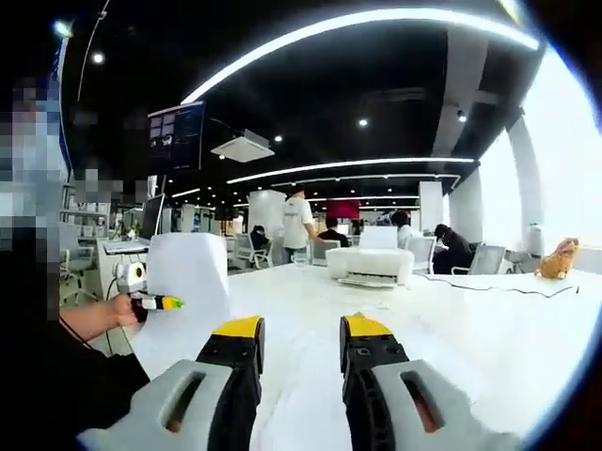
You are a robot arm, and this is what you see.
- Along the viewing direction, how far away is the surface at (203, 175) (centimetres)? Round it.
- 496 centimetres
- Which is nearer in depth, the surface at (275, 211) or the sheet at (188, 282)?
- the sheet at (188, 282)
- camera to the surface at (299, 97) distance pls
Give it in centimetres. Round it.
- 238 centimetres
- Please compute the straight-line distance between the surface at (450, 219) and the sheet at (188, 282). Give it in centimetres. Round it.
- 710 centimetres
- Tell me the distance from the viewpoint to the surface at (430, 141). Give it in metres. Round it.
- 3.07 metres
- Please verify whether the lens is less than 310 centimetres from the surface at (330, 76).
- yes
